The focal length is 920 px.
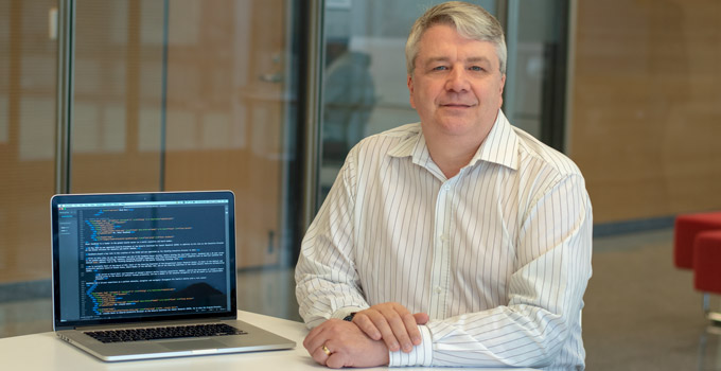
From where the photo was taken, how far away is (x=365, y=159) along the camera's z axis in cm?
231

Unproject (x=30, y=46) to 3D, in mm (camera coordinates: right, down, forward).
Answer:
(-1373, -580, 3842)

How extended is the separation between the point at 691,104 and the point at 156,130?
2438 millimetres

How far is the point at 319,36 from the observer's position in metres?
3.78

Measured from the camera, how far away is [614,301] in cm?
447

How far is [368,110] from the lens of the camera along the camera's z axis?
397 cm

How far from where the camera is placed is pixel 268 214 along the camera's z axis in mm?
4180

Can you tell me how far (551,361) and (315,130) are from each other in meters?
2.01

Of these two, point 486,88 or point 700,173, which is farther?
point 700,173

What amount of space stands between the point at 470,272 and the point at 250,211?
2223 millimetres

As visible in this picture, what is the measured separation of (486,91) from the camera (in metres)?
2.12

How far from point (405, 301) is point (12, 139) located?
2342 mm

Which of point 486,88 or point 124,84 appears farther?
point 124,84

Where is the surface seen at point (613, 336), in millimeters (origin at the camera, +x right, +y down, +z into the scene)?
(1182, 706, 4320)

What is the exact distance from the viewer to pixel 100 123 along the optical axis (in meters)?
3.94

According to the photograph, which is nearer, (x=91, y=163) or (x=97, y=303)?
(x=97, y=303)

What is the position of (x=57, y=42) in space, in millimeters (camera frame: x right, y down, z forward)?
(-1227, -578, 3746)

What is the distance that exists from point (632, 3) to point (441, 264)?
2720mm

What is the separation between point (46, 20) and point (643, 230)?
2919 mm

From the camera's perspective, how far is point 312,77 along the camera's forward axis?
3.74 m

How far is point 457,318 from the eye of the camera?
1.88 meters
